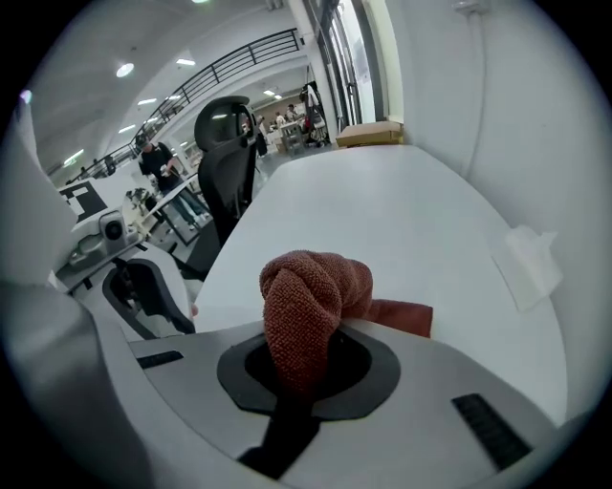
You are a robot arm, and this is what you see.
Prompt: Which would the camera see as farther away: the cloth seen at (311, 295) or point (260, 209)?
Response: That's point (260, 209).

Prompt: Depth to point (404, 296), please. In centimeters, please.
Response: Looks like 14.3 centimeters.

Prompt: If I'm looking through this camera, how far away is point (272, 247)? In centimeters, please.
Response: 24.2 centimeters, roughly.

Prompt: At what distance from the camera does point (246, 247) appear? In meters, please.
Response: Close to 0.258 meters.

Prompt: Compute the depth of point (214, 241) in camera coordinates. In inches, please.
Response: 34.1 inches or so.

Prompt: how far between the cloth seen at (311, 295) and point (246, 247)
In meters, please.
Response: Straight line: 0.226 meters.

